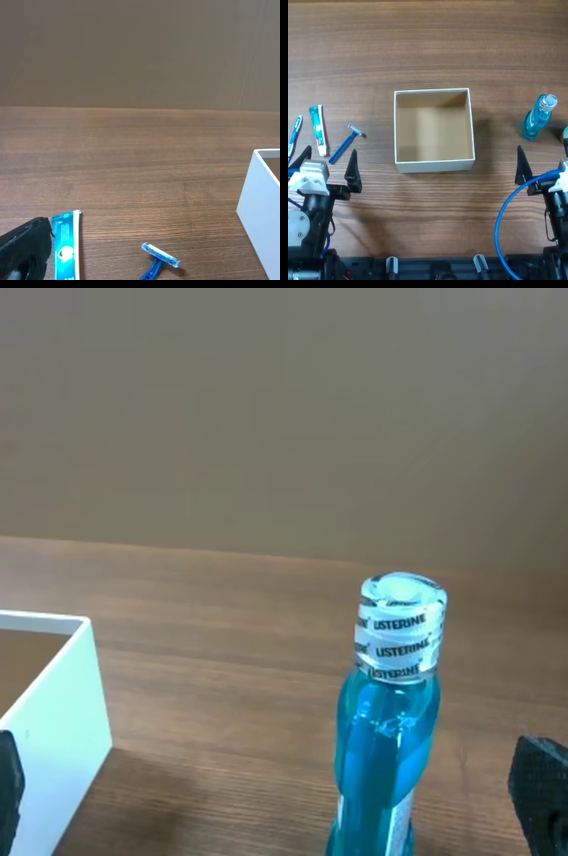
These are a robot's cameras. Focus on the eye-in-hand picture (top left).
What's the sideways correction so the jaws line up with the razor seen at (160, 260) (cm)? 1.4 cm left
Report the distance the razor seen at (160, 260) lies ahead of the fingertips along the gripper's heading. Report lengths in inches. 4.4 in
